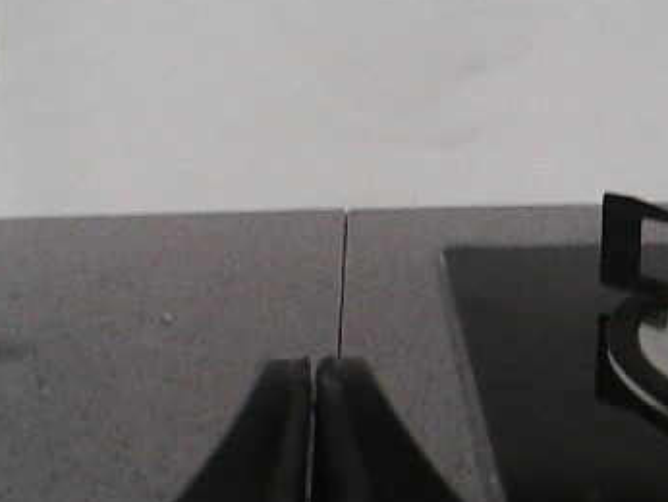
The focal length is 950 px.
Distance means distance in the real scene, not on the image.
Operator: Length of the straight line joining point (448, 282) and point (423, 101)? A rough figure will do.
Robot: ~171 mm
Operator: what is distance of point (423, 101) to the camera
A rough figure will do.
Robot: ~655 mm
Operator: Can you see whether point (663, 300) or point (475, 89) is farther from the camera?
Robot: Point (475, 89)
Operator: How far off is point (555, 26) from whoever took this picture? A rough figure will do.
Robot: ~634 mm
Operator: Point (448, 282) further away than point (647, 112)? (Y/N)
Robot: N
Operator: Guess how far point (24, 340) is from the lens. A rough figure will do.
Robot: ~461 mm
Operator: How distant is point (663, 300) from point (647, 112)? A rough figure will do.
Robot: ~221 mm
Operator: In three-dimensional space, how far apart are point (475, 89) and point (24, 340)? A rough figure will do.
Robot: ~346 mm
